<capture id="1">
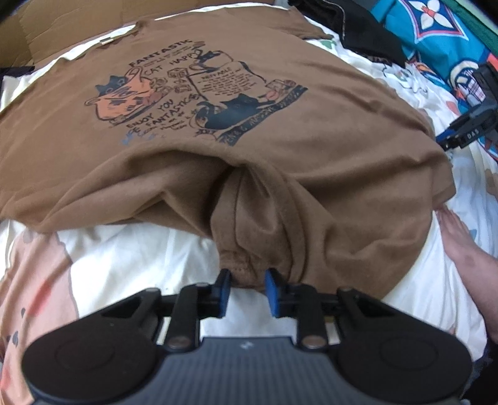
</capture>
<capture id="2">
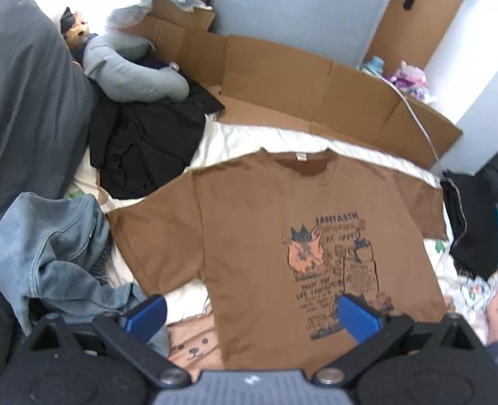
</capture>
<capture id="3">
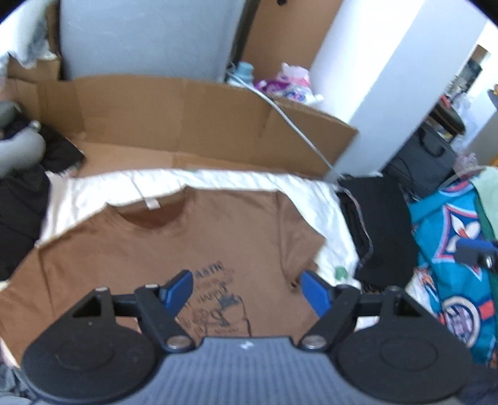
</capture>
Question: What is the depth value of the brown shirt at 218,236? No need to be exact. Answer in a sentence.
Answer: The estimated depth of the brown shirt at 218,236 from the camera is 47 cm.

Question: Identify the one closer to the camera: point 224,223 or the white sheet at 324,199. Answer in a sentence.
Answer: Checking point 224,223 against the white sheet at 324,199, the one with less depth is point 224,223.

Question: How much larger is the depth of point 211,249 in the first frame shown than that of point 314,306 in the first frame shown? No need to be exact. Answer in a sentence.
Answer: Along the optical axis, point 211,249 in the first frame shown is offset behind point 314,306 in the first frame shown by 8 cm.

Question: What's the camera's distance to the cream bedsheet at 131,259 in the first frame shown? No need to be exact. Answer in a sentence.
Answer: The cream bedsheet at 131,259 in the first frame shown has a depth from the camera of 15 cm.

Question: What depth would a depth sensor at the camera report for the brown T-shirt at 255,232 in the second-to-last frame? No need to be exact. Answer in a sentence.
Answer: The range from the camera to the brown T-shirt at 255,232 in the second-to-last frame is 52 cm.

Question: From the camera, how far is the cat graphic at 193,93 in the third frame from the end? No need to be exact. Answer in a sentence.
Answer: The cat graphic at 193,93 in the third frame from the end appears at a camera distance of 23 cm.

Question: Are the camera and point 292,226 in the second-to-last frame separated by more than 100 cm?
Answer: no

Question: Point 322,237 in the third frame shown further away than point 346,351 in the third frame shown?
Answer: yes

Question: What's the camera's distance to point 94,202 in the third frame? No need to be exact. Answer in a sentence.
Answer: Looking through the camera, point 94,202 in the third frame is about 42 cm away.

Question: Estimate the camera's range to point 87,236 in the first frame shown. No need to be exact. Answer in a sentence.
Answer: Point 87,236 in the first frame shown is at a depth of 15 cm.

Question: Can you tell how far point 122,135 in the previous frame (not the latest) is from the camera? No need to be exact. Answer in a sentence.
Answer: The camera sees point 122,135 in the previous frame (not the latest) at a depth of 52 cm.

